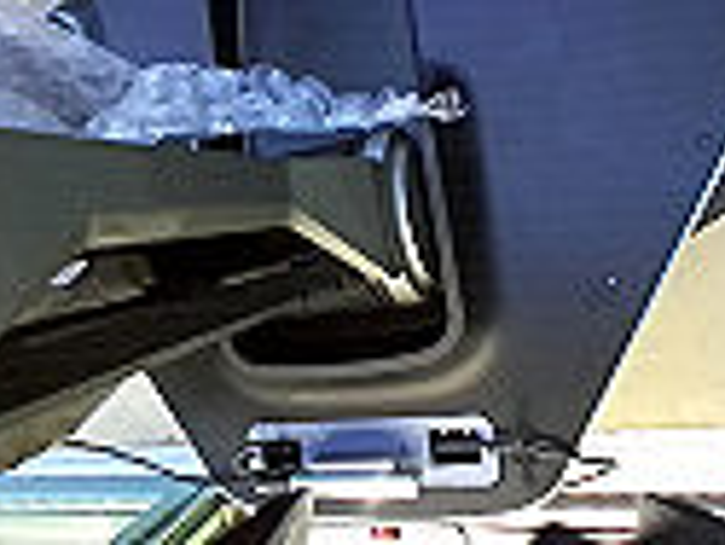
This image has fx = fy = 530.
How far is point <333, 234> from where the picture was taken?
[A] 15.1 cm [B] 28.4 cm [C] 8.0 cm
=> B
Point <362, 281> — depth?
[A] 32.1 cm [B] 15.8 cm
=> A
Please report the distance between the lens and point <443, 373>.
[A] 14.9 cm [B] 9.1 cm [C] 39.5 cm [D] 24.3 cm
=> C
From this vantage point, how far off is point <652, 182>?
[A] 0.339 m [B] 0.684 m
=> A
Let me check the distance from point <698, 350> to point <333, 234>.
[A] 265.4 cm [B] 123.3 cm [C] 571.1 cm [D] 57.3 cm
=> D
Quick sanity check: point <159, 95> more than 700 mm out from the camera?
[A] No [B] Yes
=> A
